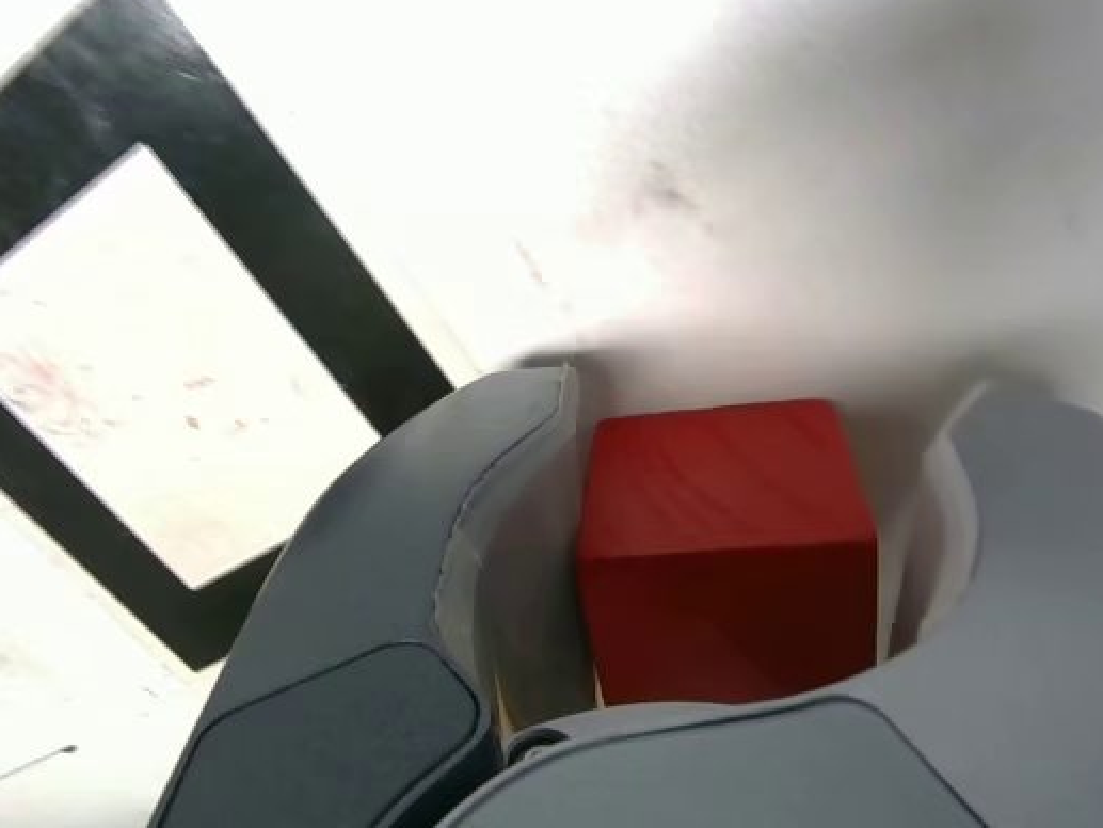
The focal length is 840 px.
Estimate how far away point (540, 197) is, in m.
0.13
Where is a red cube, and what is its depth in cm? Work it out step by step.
Position in the image: (726, 549)
Edges: (579, 568), (875, 541)
Span in pixels = sqrt((875 - 579)^2 + (568 - 541)^2) = 297 px
Physical span: about 3.9 cm
Depth = focal length * physical span / span in pixels = 840 * 3.9 / 297 = 11.0 cm
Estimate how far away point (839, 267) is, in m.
0.13
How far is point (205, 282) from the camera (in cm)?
14.2
